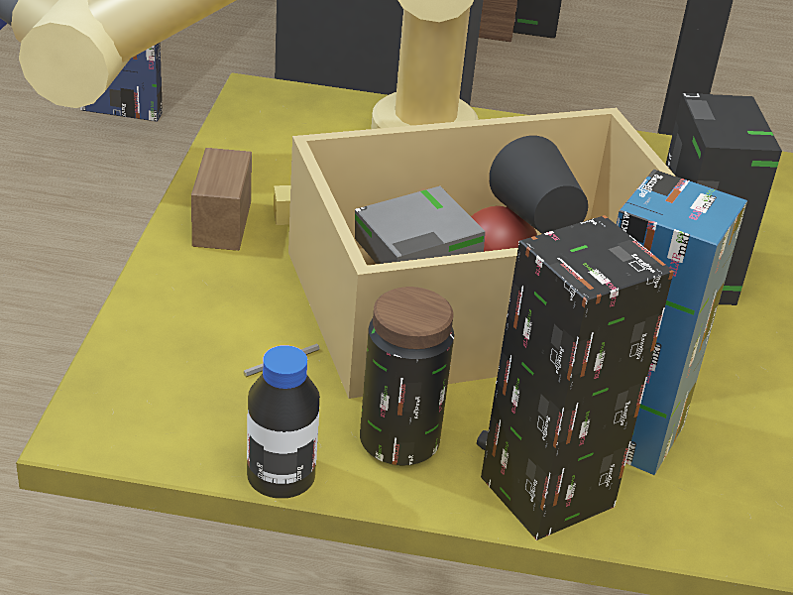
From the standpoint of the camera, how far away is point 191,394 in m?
1.022

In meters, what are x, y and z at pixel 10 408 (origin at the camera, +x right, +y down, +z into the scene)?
(-0.664, 0.190, 2.275)

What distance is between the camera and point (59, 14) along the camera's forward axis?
1.148 meters

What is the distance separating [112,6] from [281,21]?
5.234ft

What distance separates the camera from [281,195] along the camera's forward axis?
3.961 feet

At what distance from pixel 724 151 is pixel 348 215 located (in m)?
0.325

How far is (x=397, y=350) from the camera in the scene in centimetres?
91.0

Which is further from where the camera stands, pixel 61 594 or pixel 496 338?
pixel 61 594

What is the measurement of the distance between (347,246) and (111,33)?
13.22 inches

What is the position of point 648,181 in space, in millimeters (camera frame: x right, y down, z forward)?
(175, -80, 919)

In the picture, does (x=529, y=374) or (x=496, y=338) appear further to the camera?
(x=496, y=338)

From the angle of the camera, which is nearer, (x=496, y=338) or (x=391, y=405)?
(x=391, y=405)

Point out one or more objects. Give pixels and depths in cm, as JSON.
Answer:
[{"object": "cup", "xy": [537, 184], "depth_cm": 106.9}, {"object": "bottle", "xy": [283, 425], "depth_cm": 89.9}]

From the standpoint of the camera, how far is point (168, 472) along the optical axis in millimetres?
953

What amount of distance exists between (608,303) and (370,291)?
0.218 m

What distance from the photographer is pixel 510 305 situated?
87.5 cm

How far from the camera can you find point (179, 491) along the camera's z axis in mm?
943

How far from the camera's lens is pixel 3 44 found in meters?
3.329
